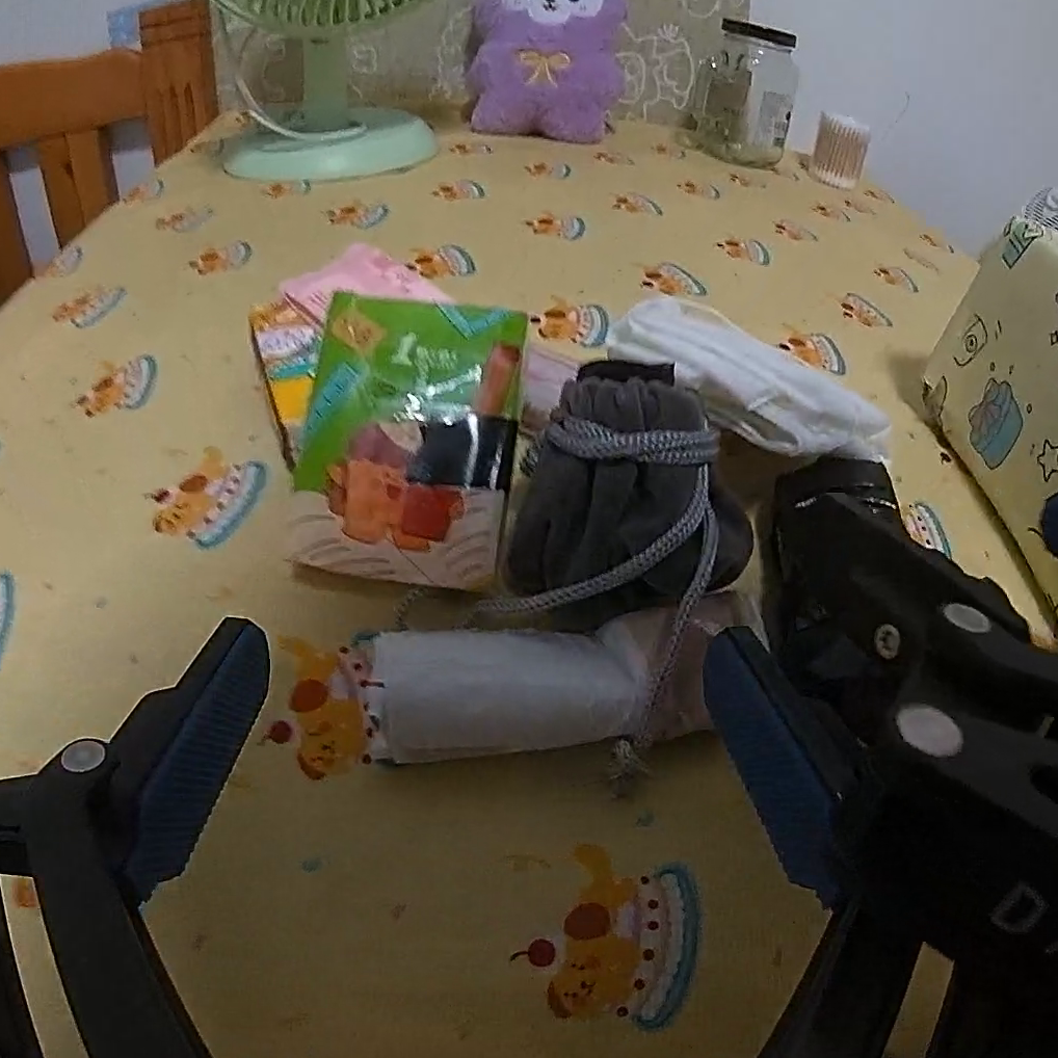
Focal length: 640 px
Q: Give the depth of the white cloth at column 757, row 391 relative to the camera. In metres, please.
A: 0.148 m
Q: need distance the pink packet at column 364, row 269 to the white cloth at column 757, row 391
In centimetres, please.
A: 13.9 cm
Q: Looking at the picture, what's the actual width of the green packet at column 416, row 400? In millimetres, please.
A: 52 mm
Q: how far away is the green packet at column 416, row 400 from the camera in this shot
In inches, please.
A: 6.0 in
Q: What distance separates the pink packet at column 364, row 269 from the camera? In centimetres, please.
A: 21.7 cm
